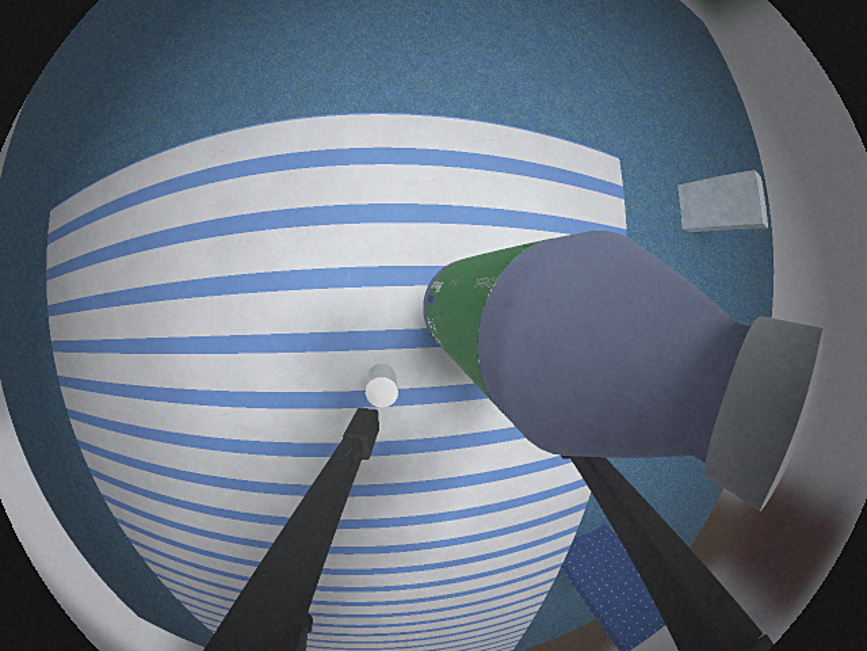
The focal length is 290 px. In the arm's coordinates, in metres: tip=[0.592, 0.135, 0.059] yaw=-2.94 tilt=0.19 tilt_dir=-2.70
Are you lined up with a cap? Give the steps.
Cap: pixel (381, 385)
Going straight down, the gripper lands at: (433, 369)
Error right in the image ≈ -0.036 m
Error up in the image ≈ 0.000 m
Image right, in the arm's axes = (cos(yaw), sin(yaw)) = (cos(-2.94), sin(-2.94)) = (-0.980, -0.200)
Image up, in the arm's axes = (-sin(yaw), cos(yaw)) = (0.200, -0.980)
Move = error right × image right + error up × image up = -0.036 × (-0.980, -0.200) + 0.000 × (0.200, -0.980) = (0.035, 0.007) m
New position = tip + move = (0.592, 0.135) + (0.035, 0.007) = (0.627, 0.142) m
Distance to move = √(0.035² + 0.007²) = 0.036 m
Lined up (within 0.02 m)? 0.036 ≥ 0.02, so no
